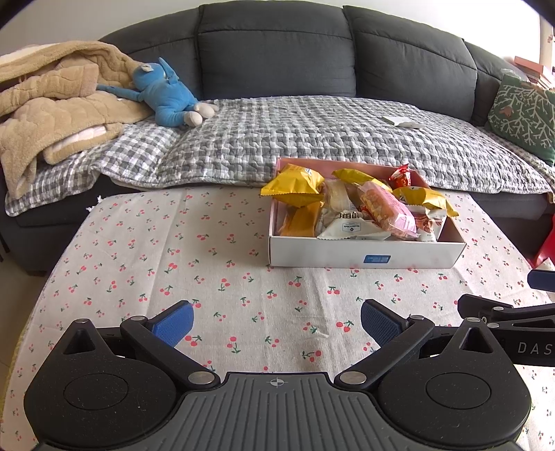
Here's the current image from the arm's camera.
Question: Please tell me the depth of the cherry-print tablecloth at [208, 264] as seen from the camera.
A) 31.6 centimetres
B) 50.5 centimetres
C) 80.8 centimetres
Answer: A

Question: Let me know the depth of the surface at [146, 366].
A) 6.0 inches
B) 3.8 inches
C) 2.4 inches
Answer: C

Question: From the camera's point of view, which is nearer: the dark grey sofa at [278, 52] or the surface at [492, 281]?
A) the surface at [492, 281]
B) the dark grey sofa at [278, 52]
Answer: A

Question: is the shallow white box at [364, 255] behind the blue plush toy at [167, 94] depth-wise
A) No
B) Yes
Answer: A

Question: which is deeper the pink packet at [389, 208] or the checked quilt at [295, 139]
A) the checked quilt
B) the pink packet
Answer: A

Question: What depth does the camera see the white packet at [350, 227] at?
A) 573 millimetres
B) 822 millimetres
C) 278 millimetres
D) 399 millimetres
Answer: C

